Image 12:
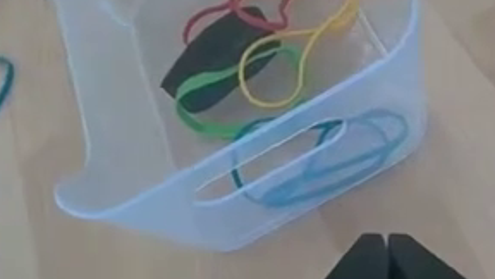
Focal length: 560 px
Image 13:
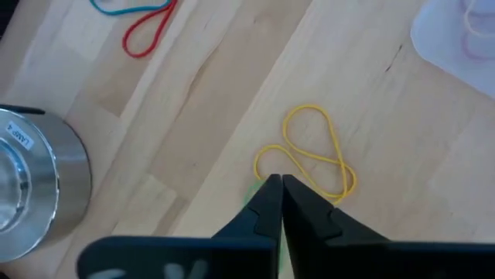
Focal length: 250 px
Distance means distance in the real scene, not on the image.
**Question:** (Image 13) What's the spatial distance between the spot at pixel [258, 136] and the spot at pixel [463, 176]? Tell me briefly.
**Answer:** Approximately 14.9 centimetres.

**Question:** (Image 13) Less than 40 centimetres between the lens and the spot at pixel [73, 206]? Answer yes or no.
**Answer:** Yes

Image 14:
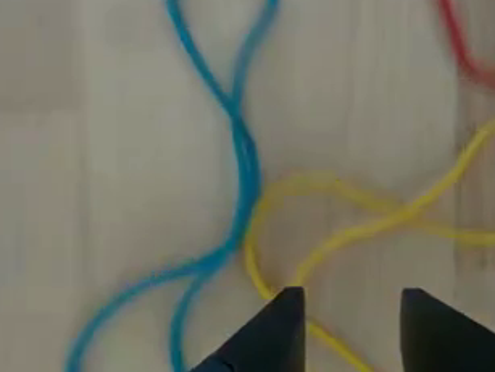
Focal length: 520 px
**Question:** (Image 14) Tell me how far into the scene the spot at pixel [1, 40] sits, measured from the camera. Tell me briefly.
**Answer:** Roughly 14.0 centimetres from the viewpoint.

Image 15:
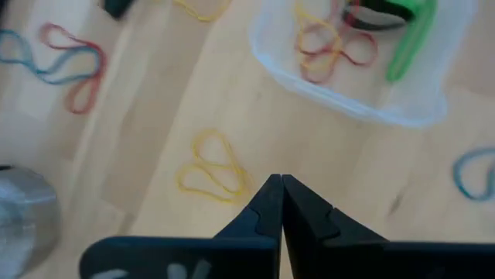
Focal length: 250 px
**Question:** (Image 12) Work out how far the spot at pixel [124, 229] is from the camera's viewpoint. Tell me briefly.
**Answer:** Estimated at 28.1 centimetres.

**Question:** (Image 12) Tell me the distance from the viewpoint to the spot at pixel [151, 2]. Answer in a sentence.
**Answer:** Its depth is about 34.6 centimetres.

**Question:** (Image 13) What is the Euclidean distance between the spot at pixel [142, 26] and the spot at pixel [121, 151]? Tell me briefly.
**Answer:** Around 10.8 centimetres.

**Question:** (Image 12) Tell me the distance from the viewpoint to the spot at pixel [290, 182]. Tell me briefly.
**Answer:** Around 21.6 centimetres.

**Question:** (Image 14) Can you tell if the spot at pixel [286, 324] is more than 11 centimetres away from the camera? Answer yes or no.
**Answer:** No

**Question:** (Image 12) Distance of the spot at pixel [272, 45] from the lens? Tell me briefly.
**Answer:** Maybe 27.6 centimetres.

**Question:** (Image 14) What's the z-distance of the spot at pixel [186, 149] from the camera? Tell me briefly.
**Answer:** Approximately 13.4 centimetres.

